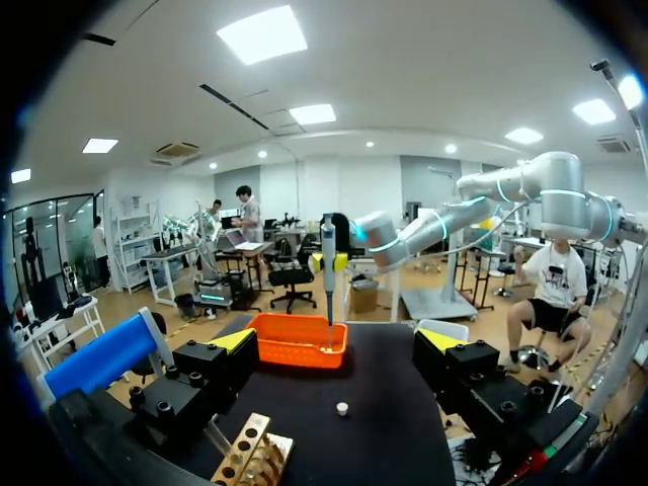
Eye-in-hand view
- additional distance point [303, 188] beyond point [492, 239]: 3.5 m
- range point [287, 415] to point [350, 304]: 2.2 m
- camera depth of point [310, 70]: 1.6 m
